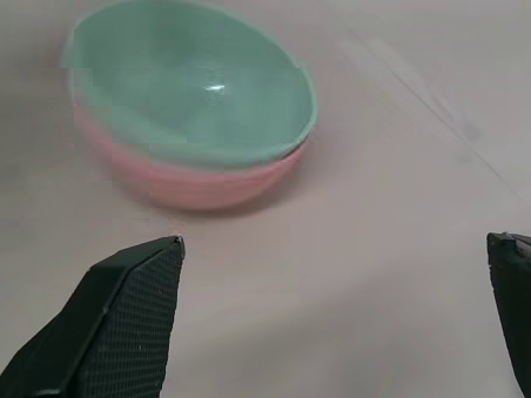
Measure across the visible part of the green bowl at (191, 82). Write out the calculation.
Actual span ≈ 13.6 cm
Endpoints: (69, 62), (316, 103)
Span in pixels = √((316 - 69)² + (103 - 62)²) = 250 px
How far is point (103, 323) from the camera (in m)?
0.064
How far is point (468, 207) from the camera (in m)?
0.339
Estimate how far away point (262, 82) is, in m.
0.311
